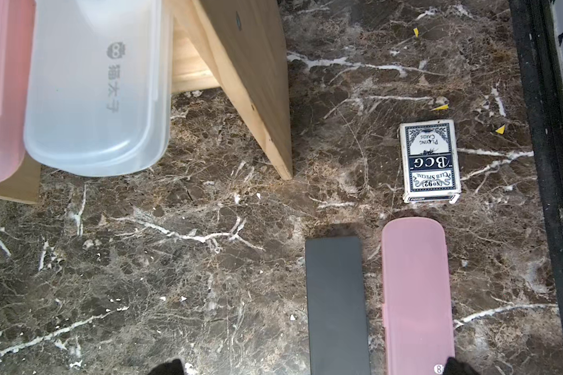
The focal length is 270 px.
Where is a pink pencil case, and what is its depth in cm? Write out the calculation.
Pixel: (415, 265)
Edges: (383, 323), (452, 319)
Apparent size = √((452 − 383)² + (323 − 319)²) = 69 px
Physical size ≈ 7.9 cm
Distance = focal length × physical size / apparent size = 270 × 7.9 / 69 = 30.9 cm
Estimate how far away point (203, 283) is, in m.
0.36
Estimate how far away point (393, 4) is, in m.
0.39
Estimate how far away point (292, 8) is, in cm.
40.5
